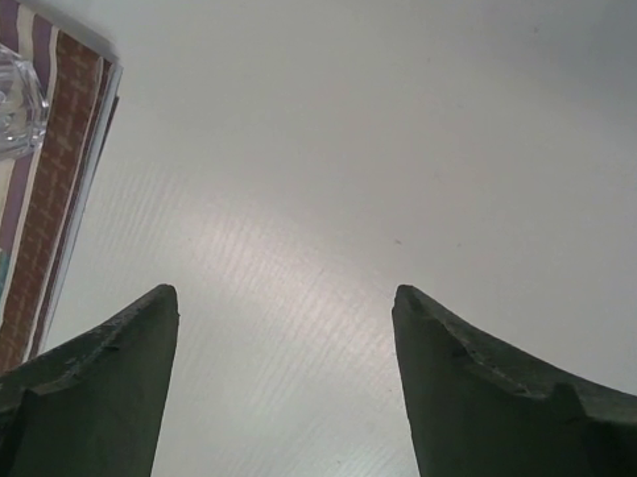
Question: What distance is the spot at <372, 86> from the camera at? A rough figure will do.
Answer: That's 22 cm.

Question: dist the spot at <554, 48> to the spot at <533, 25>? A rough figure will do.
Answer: Roughly 1 cm in a straight line.

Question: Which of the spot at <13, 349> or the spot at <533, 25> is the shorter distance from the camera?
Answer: That's the spot at <533, 25>.

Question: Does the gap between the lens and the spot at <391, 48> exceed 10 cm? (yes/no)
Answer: Yes

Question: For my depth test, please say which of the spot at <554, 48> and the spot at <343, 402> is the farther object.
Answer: The spot at <343, 402> lies farther out.

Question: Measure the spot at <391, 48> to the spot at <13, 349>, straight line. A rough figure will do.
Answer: Best guess: 33 cm.

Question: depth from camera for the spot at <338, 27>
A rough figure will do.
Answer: Its depth is about 22 cm.

